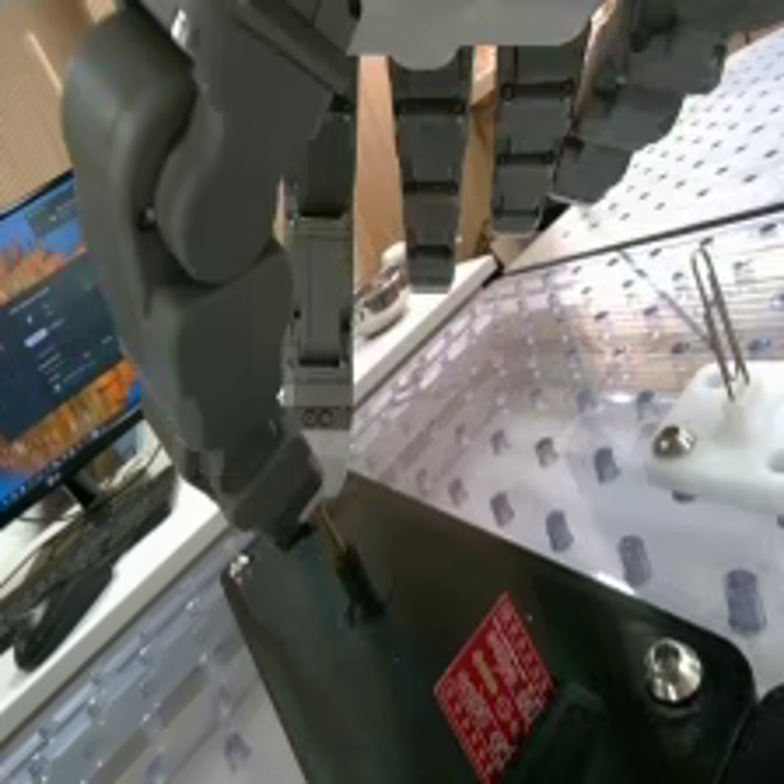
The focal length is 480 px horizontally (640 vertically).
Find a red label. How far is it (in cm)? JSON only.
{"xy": [495, 687], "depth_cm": 8.7}
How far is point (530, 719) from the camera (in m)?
0.089
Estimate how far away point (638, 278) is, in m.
0.235
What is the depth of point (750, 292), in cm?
17.6
